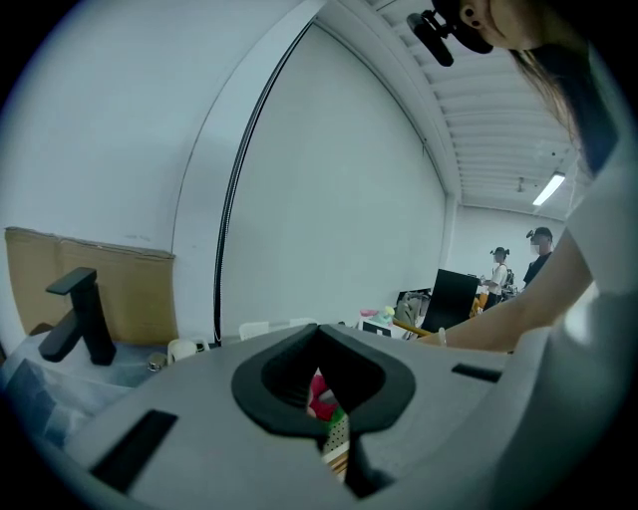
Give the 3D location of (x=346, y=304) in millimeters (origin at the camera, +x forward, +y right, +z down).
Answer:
(959, 186, 350)

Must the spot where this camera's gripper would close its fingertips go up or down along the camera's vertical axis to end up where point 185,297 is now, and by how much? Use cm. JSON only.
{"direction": "down", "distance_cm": 4.7}

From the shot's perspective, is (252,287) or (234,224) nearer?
(234,224)

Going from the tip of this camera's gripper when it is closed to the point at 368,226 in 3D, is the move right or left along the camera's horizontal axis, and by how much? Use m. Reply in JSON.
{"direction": "right", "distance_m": 0.320}

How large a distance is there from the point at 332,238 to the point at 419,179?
150.6cm

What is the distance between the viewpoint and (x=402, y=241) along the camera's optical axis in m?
1.337

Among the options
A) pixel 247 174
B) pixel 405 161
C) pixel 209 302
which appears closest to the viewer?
pixel 209 302

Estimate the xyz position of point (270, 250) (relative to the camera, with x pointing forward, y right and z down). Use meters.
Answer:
(0.585, -0.191, -0.005)

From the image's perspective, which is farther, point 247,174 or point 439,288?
point 439,288

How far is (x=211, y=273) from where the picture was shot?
293 millimetres

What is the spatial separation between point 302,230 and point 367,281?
0.671 metres

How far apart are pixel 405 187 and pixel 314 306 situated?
4.283 ft

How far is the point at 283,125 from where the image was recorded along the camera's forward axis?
1.664 ft

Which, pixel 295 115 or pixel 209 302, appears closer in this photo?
pixel 209 302

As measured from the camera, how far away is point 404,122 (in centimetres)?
113.7

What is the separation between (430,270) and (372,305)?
1893mm

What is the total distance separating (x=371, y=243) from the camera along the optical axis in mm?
1009

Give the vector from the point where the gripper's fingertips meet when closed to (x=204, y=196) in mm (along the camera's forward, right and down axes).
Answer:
(149, -244, -168)

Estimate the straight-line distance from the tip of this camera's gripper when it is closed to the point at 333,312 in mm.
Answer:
850

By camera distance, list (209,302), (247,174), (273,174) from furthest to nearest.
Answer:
(273,174) → (247,174) → (209,302)

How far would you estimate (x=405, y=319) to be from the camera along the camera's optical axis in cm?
137.8

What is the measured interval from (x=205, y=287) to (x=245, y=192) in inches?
13.91

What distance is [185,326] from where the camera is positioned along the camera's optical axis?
262 millimetres

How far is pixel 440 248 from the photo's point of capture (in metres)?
2.680

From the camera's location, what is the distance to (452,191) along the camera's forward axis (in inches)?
102.09

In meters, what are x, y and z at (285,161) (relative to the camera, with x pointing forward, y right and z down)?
(0.552, -0.134, -0.368)

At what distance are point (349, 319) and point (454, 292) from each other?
42.03 inches
